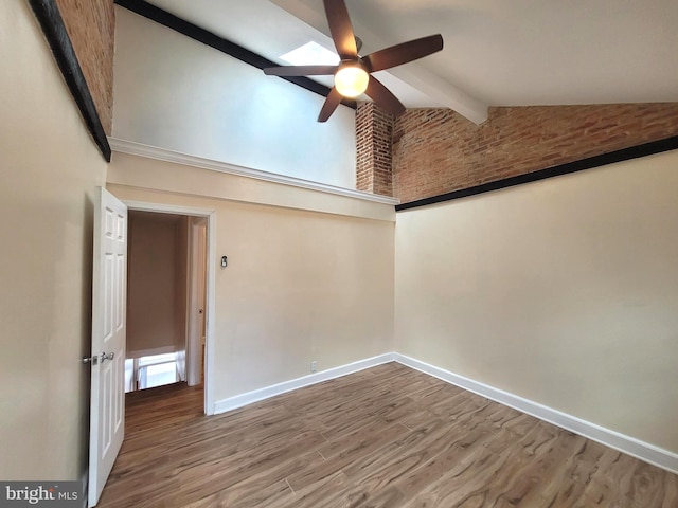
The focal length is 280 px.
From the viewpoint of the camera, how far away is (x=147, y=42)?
3.16 metres

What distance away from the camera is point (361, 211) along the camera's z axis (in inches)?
167

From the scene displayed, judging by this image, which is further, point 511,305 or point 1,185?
point 511,305

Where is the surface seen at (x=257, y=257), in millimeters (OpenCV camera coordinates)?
(-962, 44, 3318)

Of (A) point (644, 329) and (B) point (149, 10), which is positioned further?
(B) point (149, 10)

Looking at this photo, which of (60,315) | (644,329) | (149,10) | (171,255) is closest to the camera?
(60,315)

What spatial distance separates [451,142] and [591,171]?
5.75ft

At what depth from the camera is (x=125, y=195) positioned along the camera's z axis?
2.61 meters

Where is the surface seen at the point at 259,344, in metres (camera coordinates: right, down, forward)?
(-0.95, 1.08, 3.32)

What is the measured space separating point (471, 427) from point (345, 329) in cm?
189

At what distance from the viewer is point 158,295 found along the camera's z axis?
576 cm

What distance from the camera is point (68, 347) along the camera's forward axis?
65.6 inches

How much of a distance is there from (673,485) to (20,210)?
4323 millimetres

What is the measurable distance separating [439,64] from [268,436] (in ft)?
12.7

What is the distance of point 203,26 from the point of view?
3.42m

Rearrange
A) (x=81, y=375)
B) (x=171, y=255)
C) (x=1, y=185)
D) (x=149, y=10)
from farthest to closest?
(x=171, y=255), (x=149, y=10), (x=81, y=375), (x=1, y=185)

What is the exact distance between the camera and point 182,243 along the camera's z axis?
5152 millimetres

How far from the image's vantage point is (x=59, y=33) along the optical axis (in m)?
1.25

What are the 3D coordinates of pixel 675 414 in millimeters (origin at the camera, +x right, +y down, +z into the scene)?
(2726, 1301, 2266)

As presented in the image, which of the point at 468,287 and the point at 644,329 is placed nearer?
the point at 644,329

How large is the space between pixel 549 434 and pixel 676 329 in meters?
1.41

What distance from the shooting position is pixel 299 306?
3643mm

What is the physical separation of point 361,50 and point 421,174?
231 centimetres
